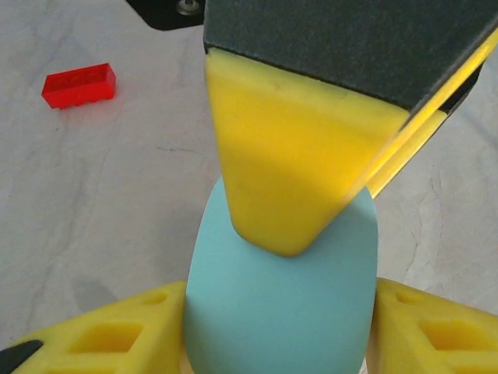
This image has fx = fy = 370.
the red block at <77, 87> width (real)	36 mm
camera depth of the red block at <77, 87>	362 mm
